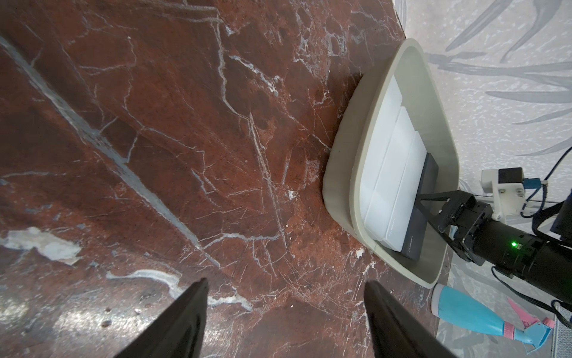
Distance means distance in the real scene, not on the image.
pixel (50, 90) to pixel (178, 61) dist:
0.074 m
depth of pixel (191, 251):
0.163 m
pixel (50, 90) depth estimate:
0.112 m
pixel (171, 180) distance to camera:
0.152 m
